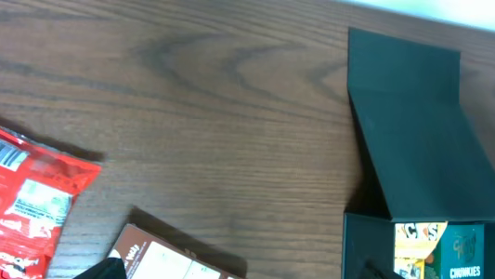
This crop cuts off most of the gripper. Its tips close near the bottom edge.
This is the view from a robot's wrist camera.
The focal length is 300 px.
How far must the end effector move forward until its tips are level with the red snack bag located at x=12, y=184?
0.149 m
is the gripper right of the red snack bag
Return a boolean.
true
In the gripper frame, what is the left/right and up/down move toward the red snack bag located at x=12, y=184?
0.191 m left, 0.051 m down
